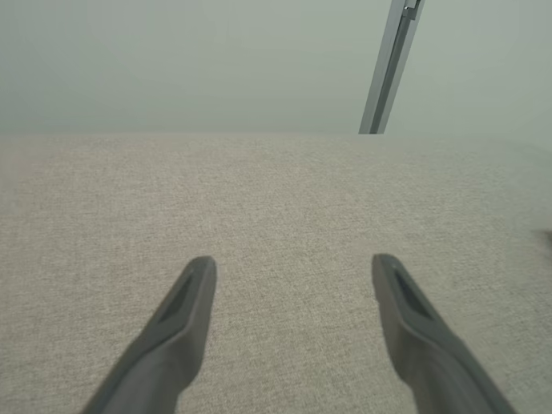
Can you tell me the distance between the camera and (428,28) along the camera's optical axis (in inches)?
30.08

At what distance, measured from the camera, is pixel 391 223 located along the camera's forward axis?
29.4cm

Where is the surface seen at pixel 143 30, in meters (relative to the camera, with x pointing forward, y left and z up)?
(0.611, 0.195, 0.261)

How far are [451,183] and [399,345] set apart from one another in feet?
1.13

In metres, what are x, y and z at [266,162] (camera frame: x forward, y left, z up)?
(0.358, 0.007, 0.039)

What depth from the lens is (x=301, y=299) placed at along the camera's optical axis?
0.21 m

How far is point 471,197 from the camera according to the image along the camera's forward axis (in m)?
0.37

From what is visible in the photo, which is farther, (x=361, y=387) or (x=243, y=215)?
(x=243, y=215)

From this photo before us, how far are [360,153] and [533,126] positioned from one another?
81.9 centimetres

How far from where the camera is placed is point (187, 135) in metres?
0.40

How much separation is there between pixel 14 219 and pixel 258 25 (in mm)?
528

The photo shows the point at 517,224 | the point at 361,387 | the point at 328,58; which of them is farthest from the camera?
the point at 328,58

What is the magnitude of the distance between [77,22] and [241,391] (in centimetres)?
59.5

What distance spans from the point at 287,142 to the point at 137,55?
0.35 metres

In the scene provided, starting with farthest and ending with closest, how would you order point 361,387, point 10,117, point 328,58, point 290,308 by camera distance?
point 328,58, point 10,117, point 290,308, point 361,387

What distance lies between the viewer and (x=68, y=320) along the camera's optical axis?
0.613ft

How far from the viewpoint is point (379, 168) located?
1.262 feet

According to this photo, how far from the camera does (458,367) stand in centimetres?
6.7

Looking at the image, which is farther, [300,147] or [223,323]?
[300,147]

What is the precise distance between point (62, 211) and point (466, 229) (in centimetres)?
29.5

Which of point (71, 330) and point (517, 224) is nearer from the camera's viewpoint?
point (71, 330)

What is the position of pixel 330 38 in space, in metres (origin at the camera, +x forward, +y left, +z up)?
(0.711, -0.098, 0.295)

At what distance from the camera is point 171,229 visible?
252mm
